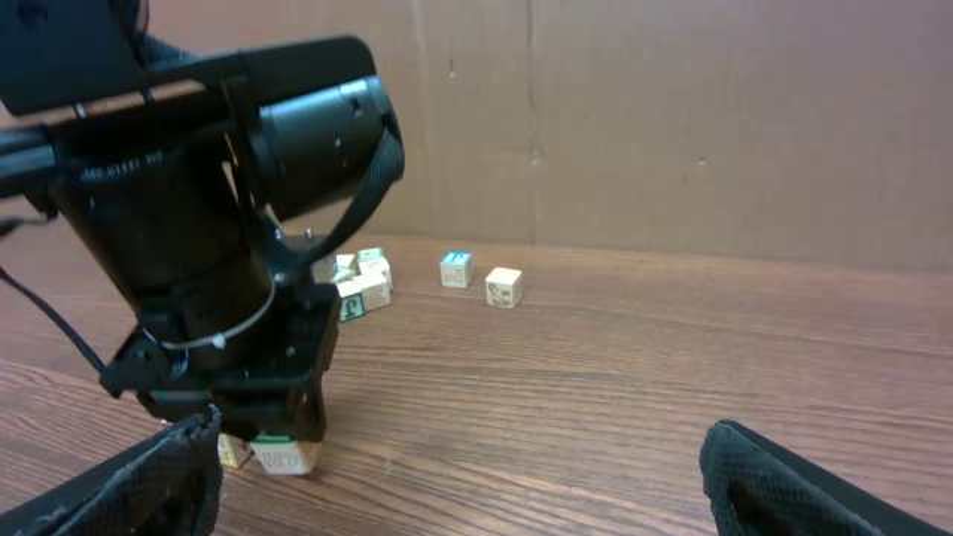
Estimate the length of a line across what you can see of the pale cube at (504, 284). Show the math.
Real size ≈ 4.0 cm
Edges: (504, 268), (504, 307)
Size in pixels = 307 − 268 = 39 px
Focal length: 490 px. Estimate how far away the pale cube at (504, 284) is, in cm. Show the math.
Distance = focal length × real size ÷ size in pixels = 490 × 4.0 ÷ 39 = 50.3 cm
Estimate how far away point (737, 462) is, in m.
0.084
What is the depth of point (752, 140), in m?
0.514
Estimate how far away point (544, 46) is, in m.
0.547
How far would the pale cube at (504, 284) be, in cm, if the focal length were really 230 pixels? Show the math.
Distance = focal length × real size ÷ size in pixels = 230 × 4.0 ÷ 39 = 23.6 cm
